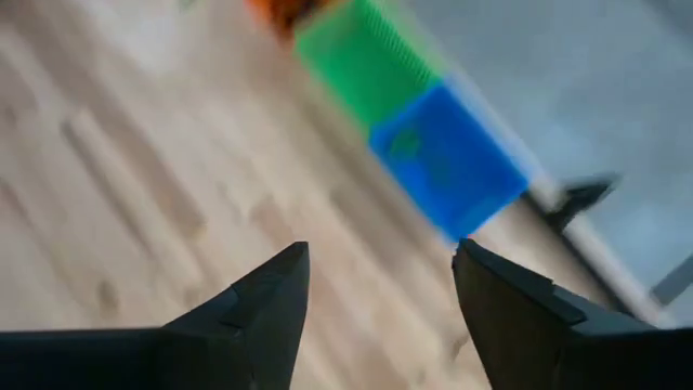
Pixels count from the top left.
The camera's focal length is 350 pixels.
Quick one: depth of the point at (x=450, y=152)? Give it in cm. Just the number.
43.9
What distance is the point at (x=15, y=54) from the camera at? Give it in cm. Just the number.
47.1
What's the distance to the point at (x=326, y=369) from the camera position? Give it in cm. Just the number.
41.6
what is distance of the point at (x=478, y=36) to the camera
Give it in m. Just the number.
1.363
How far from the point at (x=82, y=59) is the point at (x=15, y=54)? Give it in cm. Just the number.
9.0
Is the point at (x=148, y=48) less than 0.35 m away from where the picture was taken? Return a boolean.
false
